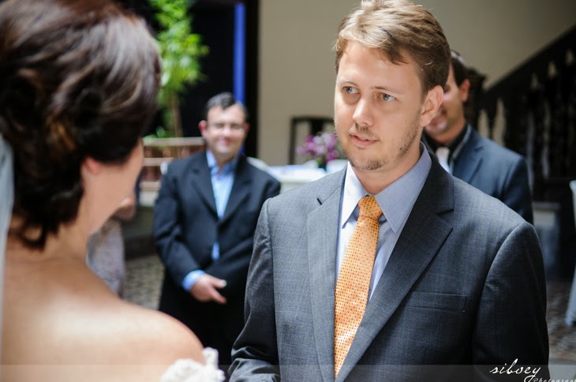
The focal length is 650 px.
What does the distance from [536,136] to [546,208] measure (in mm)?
820

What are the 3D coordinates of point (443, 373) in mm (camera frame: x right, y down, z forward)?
(332, 390, 1390)

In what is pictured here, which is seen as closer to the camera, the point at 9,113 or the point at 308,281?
the point at 9,113

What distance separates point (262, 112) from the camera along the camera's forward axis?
30.4ft

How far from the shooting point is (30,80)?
2.95ft

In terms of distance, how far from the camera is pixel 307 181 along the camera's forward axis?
478 cm

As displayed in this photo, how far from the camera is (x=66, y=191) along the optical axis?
95cm

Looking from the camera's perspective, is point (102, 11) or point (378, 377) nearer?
point (102, 11)

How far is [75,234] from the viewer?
102 cm

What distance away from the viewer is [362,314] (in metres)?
1.46

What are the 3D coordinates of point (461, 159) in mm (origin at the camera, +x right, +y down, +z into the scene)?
(696, -125, 2607)

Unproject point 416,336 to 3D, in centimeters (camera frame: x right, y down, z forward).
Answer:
(27, 31, 139)

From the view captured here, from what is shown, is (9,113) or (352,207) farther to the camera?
(352,207)

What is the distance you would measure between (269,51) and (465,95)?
658cm

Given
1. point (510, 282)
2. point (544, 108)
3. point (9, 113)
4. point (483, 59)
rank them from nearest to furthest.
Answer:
point (9, 113) → point (510, 282) → point (544, 108) → point (483, 59)

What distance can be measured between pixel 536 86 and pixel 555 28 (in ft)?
5.44

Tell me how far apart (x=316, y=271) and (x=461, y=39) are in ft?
23.8

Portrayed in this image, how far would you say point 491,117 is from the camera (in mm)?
6752

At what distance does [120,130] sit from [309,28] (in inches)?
318

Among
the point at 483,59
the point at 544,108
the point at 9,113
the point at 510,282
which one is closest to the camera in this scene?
the point at 9,113

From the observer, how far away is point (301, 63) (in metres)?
8.90

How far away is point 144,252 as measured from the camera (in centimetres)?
780

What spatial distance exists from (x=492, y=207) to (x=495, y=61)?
7.41 m
